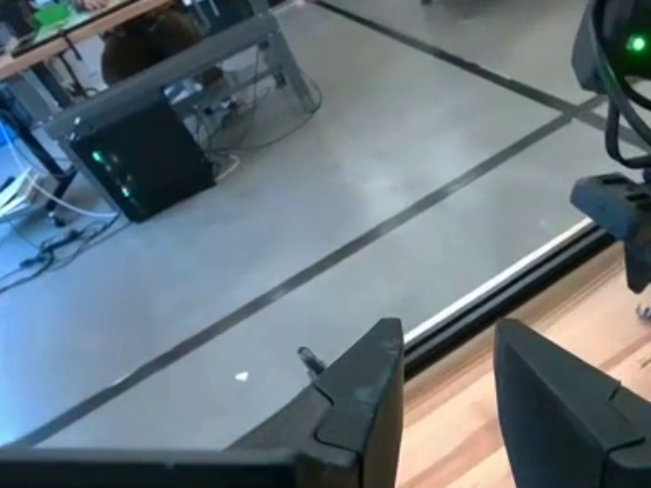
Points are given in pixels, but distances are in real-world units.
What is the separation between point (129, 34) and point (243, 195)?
1.068 metres

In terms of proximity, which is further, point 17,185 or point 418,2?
point 418,2

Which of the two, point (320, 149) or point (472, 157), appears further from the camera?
point (320, 149)

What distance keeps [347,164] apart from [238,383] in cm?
122.4

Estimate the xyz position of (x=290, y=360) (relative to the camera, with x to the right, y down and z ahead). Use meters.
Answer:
(-0.108, 0.380, 1.787)

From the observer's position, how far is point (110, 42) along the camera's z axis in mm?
2974

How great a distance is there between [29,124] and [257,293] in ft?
6.123

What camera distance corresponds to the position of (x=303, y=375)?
171.3cm

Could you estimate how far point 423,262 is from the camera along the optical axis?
6.175ft

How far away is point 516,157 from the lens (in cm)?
212.0

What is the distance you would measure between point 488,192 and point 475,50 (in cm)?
137.1

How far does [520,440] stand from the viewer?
0.272 feet

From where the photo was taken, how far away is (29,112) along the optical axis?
117.90 inches

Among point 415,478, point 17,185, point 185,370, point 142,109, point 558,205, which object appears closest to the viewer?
point 415,478

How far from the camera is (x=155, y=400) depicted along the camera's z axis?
1907 millimetres

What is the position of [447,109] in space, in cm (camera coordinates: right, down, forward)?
(61.0, -67.5, 265.0)

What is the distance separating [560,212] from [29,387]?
211.6cm

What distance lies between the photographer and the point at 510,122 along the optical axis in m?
2.331

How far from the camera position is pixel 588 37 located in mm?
307

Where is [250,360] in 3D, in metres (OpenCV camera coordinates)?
(-0.245, 0.392, 1.863)

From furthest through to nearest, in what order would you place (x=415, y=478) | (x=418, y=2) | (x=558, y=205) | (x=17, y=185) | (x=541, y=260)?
(x=418, y=2)
(x=17, y=185)
(x=558, y=205)
(x=541, y=260)
(x=415, y=478)

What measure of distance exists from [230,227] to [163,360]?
0.753m

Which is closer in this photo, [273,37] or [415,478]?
[415,478]
